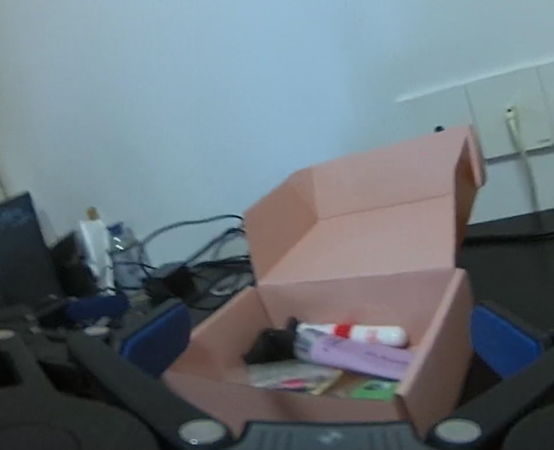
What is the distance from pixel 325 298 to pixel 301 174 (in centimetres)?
15.7

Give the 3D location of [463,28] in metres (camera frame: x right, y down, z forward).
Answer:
(0.203, -0.217, 0.412)

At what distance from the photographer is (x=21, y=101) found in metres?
0.936

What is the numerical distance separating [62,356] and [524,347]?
0.105 m

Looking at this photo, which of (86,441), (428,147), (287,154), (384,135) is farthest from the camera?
(287,154)

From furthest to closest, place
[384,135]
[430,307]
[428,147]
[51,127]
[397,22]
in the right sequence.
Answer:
[51,127], [384,135], [397,22], [428,147], [430,307]

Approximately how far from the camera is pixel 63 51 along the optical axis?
2.572ft

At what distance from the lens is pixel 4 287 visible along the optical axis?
692mm

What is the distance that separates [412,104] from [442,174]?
155 mm

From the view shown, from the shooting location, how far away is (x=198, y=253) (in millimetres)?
721

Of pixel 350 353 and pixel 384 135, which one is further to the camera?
pixel 384 135

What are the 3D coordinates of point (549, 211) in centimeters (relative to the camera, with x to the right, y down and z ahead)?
(29.7, -1.1, 40.6)

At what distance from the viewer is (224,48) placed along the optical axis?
583 mm

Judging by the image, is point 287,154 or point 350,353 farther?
point 287,154

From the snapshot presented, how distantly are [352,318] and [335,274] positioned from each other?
3.5 centimetres

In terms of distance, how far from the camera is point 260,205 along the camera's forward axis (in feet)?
1.276

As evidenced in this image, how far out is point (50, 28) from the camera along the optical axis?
0.792 metres

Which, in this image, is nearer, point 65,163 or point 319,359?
point 319,359

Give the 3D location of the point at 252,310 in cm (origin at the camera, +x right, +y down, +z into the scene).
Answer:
(-2.1, 6.8, 34.3)

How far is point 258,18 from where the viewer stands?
54.1 cm

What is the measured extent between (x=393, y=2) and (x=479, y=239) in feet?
0.941

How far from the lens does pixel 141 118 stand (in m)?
0.713

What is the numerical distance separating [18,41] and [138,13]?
49.0 cm
